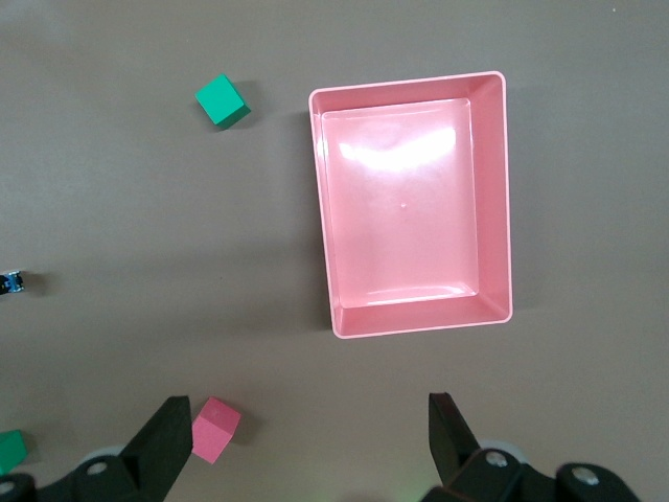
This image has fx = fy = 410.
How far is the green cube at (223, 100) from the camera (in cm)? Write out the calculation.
Physical span ≈ 5.0 cm
Opposite edges: (207, 113), (237, 91)
Apparent span = sqrt((237 - 207)^2 + (113 - 91)^2) = 37 px
Distance = focal length * physical span / apparent span = 410 * 5.0 / 37 = 55.4 cm
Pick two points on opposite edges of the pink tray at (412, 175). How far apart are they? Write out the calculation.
Physical span ≈ 32.2 cm
Opposite edges: (405, 80), (430, 329)
Apparent span = sqrt((430 - 405)^2 + (329 - 80)^2) = 250 px
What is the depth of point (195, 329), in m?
0.643
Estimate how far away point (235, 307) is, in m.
0.637
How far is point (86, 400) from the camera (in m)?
0.664
